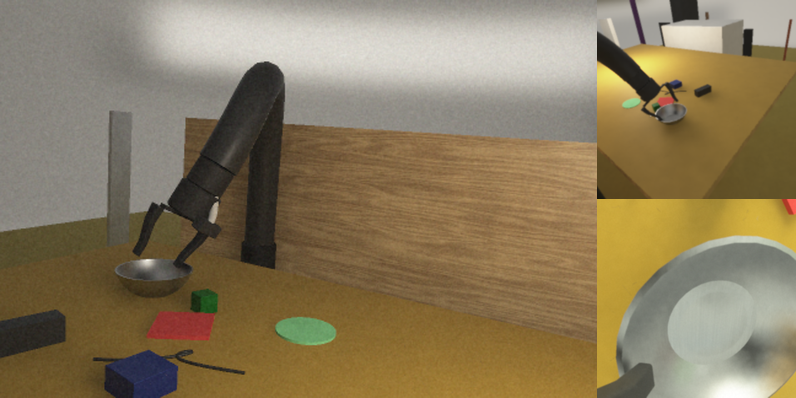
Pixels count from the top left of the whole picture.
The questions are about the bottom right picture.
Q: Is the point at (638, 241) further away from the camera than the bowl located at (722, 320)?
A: no
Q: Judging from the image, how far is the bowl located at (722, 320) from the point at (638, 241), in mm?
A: 82 mm or so.
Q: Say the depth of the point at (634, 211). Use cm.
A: The depth is 9.6 cm.
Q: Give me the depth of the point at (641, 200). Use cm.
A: The depth is 9.5 cm.
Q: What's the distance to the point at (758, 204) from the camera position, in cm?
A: Roughly 11.3 cm.
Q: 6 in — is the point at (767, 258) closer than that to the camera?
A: yes
